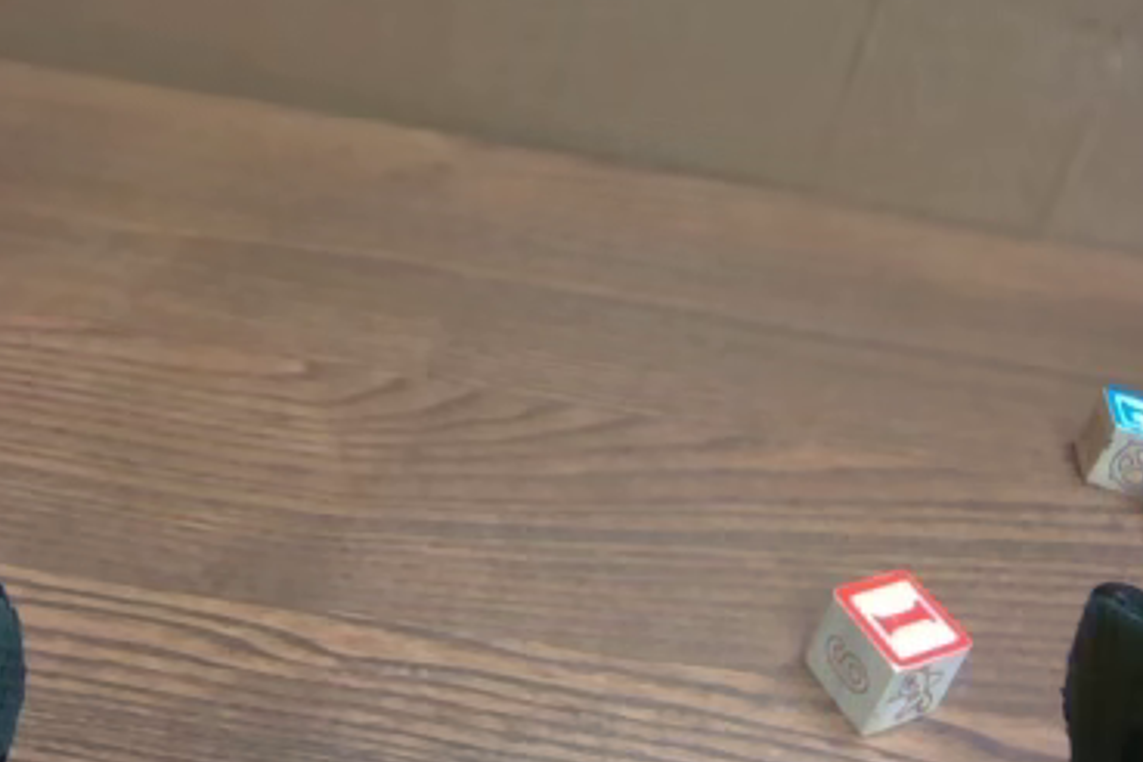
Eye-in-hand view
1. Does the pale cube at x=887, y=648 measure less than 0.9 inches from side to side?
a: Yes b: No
b
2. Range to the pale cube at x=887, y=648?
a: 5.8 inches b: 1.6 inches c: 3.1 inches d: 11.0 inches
d
